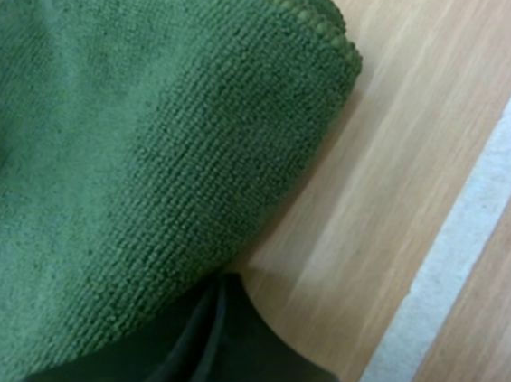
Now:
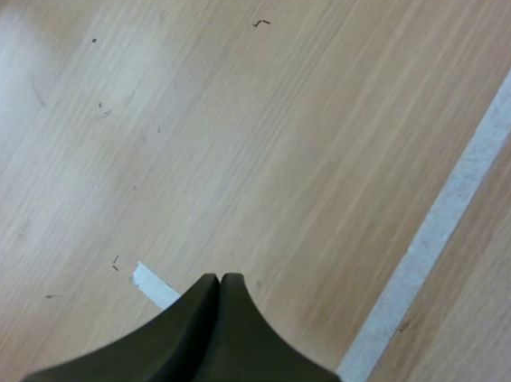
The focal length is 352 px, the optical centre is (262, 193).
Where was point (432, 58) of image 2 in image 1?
[435, 11]
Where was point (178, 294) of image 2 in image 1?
hidden
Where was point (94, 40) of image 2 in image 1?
hidden
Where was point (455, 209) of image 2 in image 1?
[478, 228]
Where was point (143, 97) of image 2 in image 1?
hidden
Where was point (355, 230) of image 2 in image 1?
[336, 260]
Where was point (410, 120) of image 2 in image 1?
[407, 101]
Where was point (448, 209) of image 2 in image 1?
[467, 228]
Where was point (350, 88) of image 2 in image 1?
hidden
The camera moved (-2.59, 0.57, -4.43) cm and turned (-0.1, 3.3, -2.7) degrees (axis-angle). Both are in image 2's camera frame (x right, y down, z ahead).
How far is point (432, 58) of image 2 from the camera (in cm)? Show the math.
In image 1: (435, 11)
Lens distortion: small
Without the rotation = (435, 11) rotated by (0.1, -3.3, 2.7) degrees = (419, 23)
Shift in y = 23 - 58 = -35 px
Pixels from centre = 23 - 193 = -170 px
Depth = (focal length * move down - pixels from centre * move ahead) / shift = (352 * 0.57 - (-170) * (-4.43)) / (-35) = (200.64 - 753.1) / (-35) = -552.46 / (-35) = 15.8 cm
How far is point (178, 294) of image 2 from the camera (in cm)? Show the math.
In image 1: hidden, so can't triangulate
Depth by eye ~ 17.9 cm
